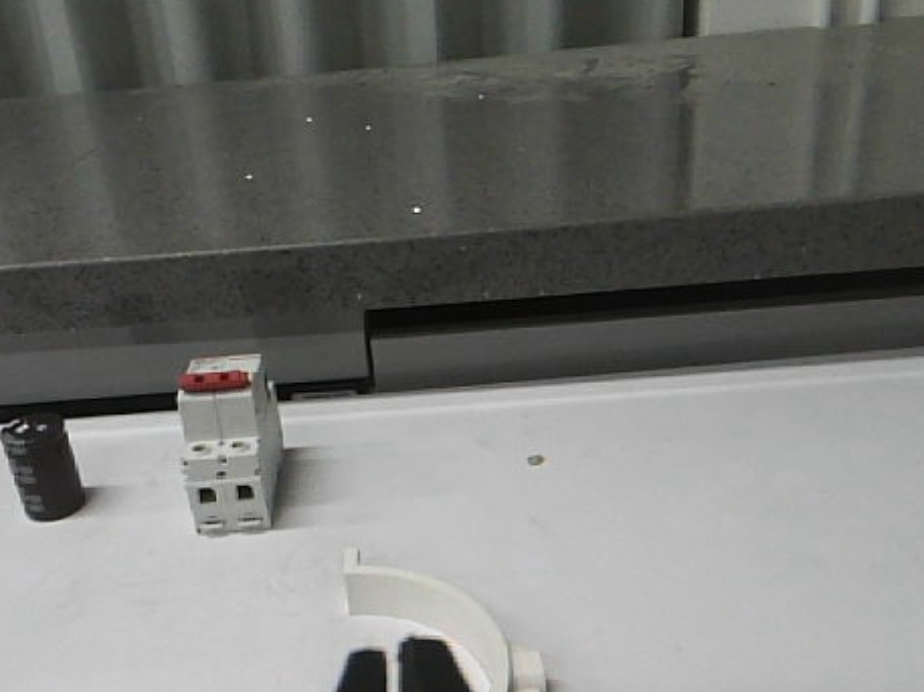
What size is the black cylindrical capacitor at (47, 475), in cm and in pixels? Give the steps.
True span: about 5.2 cm
Opposite edges: (27, 415), (61, 517)
Span in pixels = sqrt((61 - 27)^2 + (517 - 415)^2) = 108 px
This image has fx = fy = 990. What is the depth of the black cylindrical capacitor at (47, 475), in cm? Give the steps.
Distance from the camera = focal length * true span / span in pixels = 990 * 5.2 / 108 = 47.7 cm
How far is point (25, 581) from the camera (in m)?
0.453
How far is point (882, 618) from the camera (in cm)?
38.0
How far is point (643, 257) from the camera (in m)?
0.533
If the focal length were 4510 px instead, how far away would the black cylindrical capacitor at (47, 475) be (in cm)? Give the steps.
Distance from the camera = focal length * true span / span in pixels = 4510 * 5.2 / 108 = 217.1 cm
